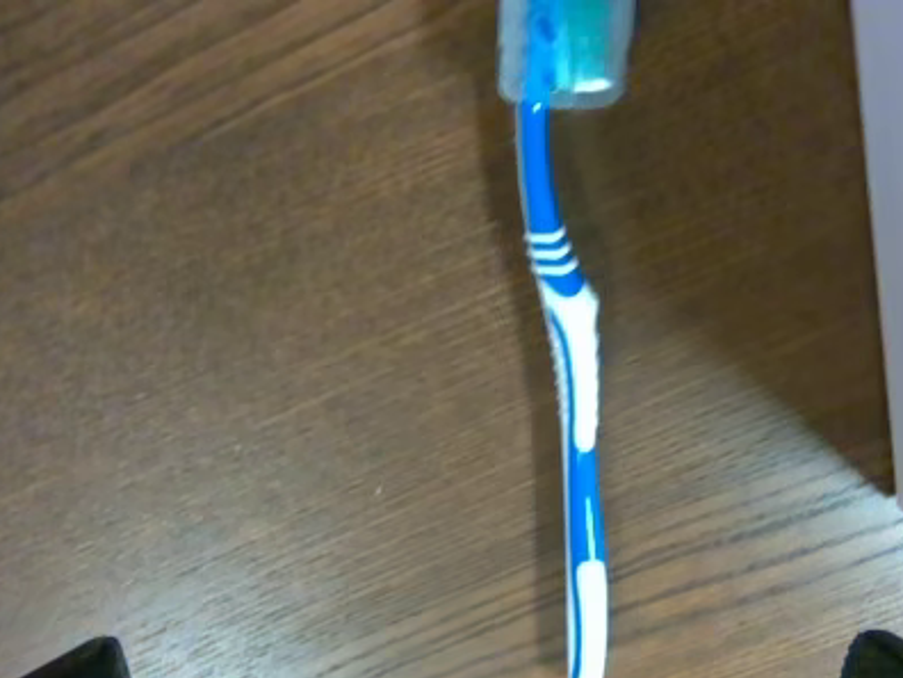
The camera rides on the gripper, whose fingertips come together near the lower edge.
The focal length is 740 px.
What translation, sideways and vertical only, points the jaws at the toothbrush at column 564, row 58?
13 millimeters to the right, 71 millimeters up
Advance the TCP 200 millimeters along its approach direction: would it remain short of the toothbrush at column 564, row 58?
Nope
